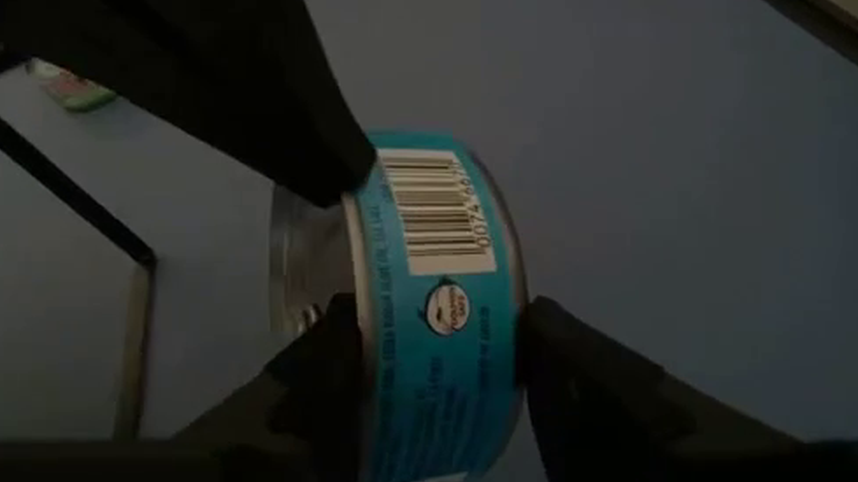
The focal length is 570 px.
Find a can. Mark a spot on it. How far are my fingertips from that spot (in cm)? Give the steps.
Where the fingertips would meet: at (453, 330), depth ≈ 11.0 cm
Can: at (414, 246), depth ≈ 9.4 cm
Forward = object depth - fingertip depth = 9.4 - 11.0 = -1.6 cm
Right of the fingertips ≈ -0.8 cm
Down from the fingertips ≈ -1.7 cm
Distance = √(forward² + right² + down²) = √((-1.6)² + (-0.8)² + (-1.7)²) = 2.5 cm
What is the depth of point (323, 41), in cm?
36.0
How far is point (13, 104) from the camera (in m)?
0.46
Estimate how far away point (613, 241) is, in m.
0.21
